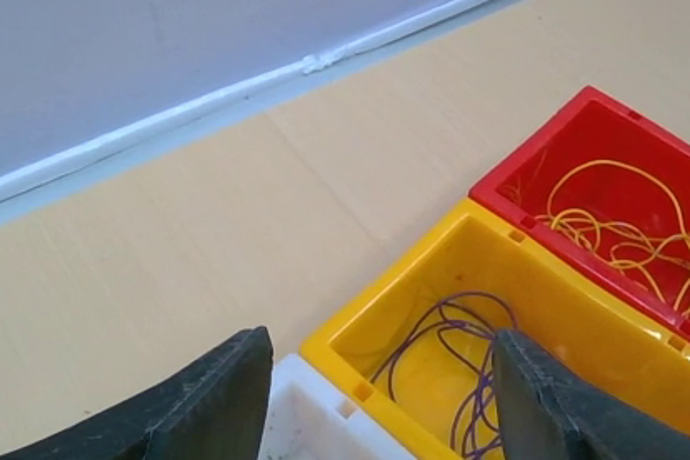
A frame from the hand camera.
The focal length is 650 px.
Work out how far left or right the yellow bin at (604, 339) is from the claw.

It comes to 10.2cm to the right.

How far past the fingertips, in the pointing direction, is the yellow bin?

Around 9.0cm forward.

